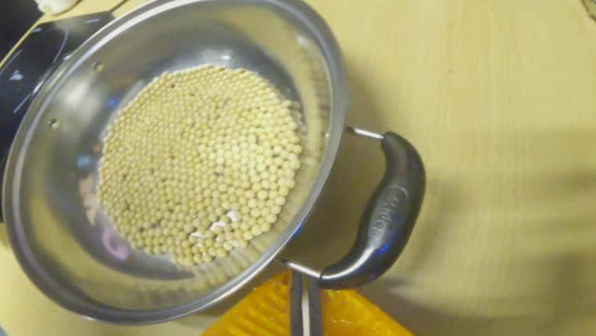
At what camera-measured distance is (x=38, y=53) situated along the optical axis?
0.317 m

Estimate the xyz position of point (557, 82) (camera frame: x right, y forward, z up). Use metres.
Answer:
(0.221, 0.209, 0.076)

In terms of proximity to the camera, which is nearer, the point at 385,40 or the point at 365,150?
the point at 365,150

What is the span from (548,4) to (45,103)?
0.525 m

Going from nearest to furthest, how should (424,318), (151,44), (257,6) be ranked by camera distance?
(424,318) < (257,6) < (151,44)

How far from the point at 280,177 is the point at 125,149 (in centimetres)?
14.2

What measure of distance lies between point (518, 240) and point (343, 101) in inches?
5.99

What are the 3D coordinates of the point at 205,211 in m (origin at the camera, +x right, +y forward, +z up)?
(-0.062, 0.215, -0.033)

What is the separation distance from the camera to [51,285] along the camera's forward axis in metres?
0.155

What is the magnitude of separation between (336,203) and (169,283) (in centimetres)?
12.3

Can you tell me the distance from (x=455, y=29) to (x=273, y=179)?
0.741 feet

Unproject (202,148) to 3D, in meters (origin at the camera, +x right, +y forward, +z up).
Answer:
(-0.070, 0.236, 0.015)

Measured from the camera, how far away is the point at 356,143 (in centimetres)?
22.3

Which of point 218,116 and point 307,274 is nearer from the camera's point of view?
point 307,274

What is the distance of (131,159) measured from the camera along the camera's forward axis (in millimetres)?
247

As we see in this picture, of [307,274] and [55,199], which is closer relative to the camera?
[307,274]

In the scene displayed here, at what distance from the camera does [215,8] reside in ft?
0.738

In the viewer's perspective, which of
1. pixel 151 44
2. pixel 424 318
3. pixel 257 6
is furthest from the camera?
pixel 151 44

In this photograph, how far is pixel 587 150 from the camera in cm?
18.1

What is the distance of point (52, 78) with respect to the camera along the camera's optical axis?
0.227 meters

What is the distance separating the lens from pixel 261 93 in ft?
0.789

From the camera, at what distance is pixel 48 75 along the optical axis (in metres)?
0.284

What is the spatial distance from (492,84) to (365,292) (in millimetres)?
200
